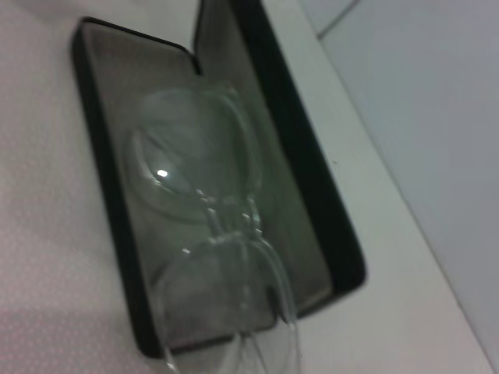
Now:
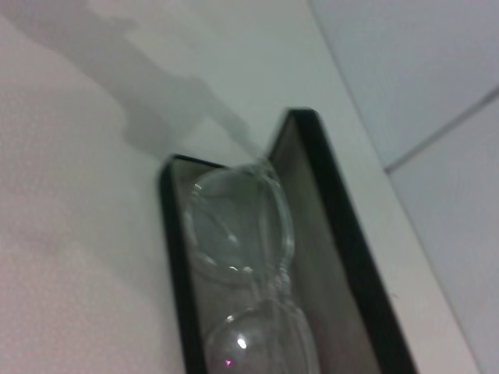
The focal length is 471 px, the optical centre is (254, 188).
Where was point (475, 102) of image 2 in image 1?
out of view
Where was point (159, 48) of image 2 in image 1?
out of view
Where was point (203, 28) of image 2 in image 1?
out of view
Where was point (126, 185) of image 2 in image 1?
[36, 59]
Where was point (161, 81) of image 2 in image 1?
out of view
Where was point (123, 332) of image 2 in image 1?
[55, 218]
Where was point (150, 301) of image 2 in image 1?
[83, 185]
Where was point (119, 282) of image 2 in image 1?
[43, 166]
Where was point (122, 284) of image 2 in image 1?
[47, 168]
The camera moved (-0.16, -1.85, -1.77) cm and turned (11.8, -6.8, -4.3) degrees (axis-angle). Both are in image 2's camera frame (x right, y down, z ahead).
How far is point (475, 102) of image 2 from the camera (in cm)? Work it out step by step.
Match in image 1: out of view, so can't triangulate
Depth ≈ 44.3 cm
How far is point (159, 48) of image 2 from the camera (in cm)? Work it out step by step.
Match in image 1: out of view, so can't triangulate
Depth ≈ 38.5 cm
